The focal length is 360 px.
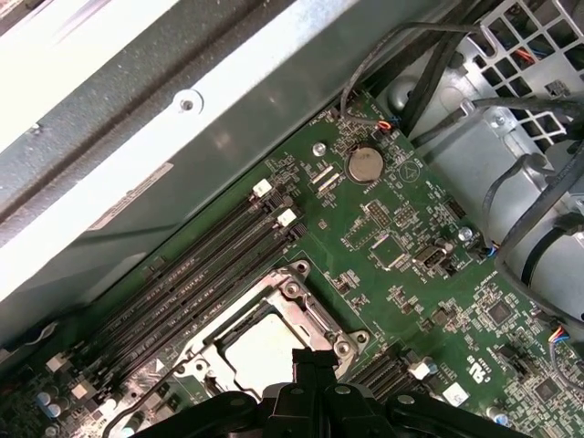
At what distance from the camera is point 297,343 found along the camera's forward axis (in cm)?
20.8

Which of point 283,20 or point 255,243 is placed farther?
point 255,243

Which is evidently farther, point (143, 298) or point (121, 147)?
point (143, 298)

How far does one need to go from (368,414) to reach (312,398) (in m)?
0.018

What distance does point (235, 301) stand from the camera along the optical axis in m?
0.211

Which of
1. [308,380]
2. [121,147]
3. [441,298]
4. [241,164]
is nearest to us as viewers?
[121,147]

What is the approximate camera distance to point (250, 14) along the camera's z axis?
0.061 metres

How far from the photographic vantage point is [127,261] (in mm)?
190

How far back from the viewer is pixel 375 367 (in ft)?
0.704

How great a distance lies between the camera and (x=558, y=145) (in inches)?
6.78

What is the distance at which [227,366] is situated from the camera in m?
0.207

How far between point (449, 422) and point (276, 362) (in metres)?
0.127

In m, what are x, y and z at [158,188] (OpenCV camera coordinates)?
(-0.044, -0.011, 0.117)

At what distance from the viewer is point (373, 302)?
216mm

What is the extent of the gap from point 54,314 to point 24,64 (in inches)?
6.24

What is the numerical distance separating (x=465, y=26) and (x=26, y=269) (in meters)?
0.227

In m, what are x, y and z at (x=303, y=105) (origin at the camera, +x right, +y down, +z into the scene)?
(0.005, -0.055, 0.166)

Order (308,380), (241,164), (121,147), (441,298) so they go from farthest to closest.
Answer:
(441,298), (241,164), (308,380), (121,147)

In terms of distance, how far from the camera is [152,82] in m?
0.060

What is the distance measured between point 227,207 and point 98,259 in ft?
0.263

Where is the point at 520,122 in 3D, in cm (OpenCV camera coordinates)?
(14.0, -6.2, 21.8)

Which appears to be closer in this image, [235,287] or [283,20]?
[283,20]

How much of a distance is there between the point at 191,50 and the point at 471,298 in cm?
21.5
